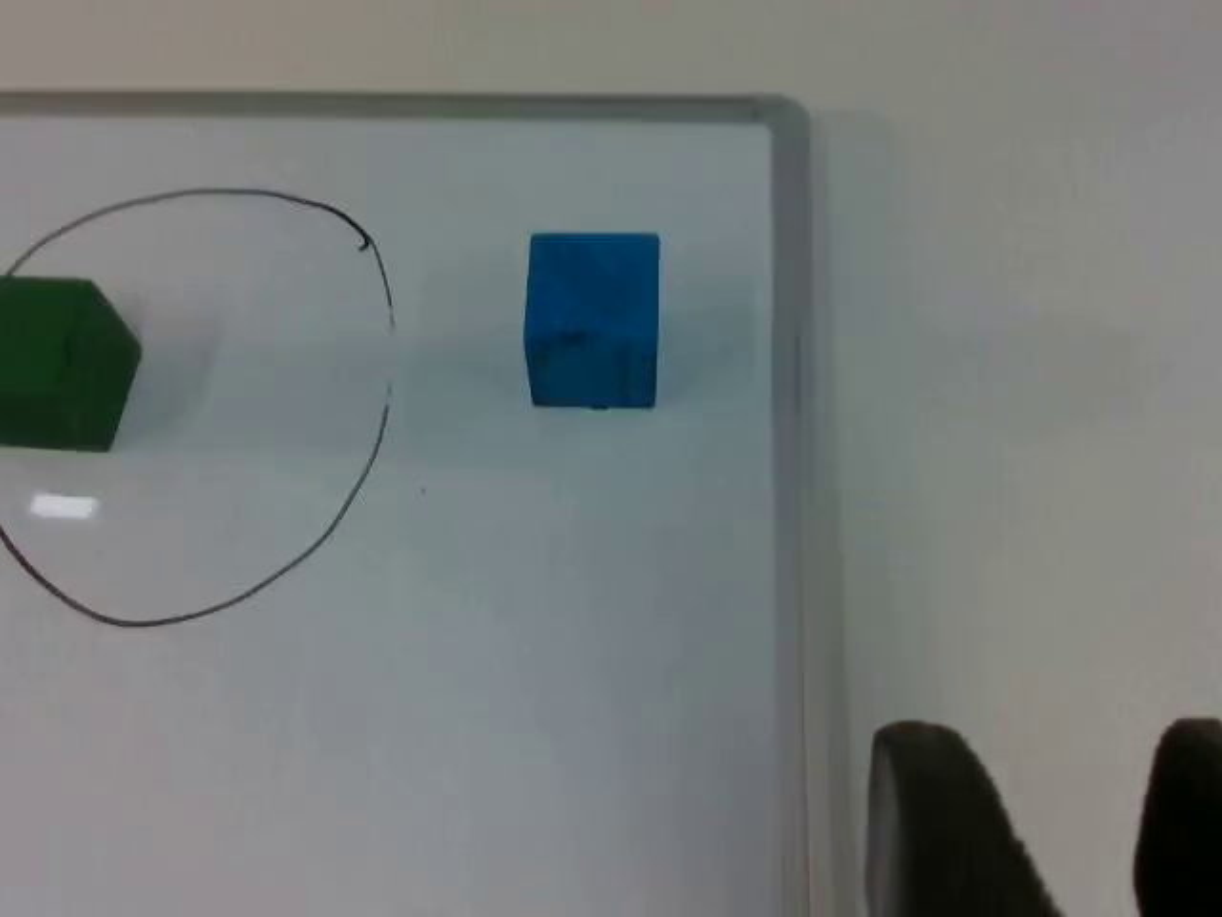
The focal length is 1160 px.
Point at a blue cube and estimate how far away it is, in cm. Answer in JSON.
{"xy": [594, 321], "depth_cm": 41.7}
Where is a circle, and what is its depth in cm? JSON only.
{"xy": [388, 381], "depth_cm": 47.0}
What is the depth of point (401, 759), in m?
0.398
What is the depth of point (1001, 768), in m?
0.390
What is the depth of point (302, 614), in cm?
42.4
